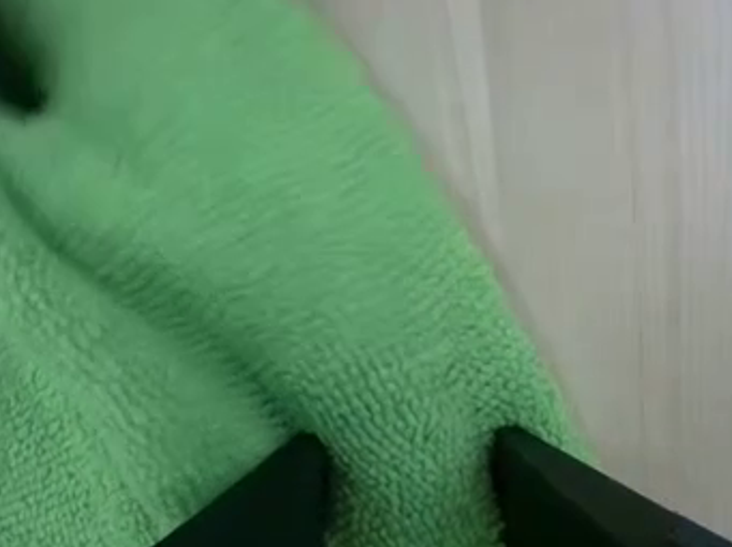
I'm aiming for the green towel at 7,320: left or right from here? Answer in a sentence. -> With respect to the fingers, the green towel at 7,320 is located on the left.
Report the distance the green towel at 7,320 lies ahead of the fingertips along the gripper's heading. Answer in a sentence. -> In the gripper's forward direction, the gap from the tips to the green towel at 7,320 measures 1.1 cm.
